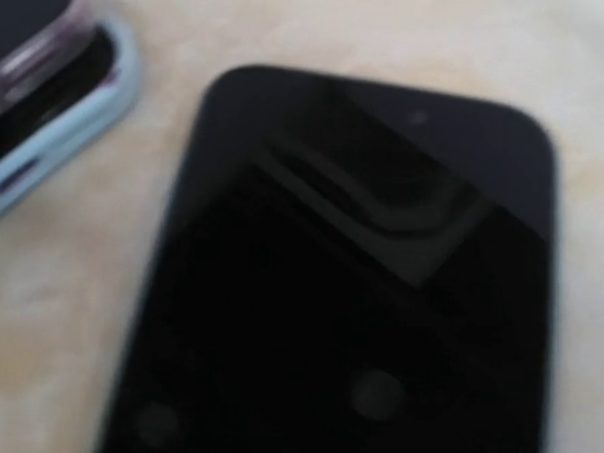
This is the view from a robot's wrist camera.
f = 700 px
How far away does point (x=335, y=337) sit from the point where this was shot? approximately 0.114 metres
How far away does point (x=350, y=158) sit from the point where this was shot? approximately 0.130 metres
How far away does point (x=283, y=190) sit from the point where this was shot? approximately 0.127 metres
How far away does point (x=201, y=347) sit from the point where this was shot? approximately 0.113 metres
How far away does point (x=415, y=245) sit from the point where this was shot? approximately 0.122 metres
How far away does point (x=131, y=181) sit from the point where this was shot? approximately 0.136 metres
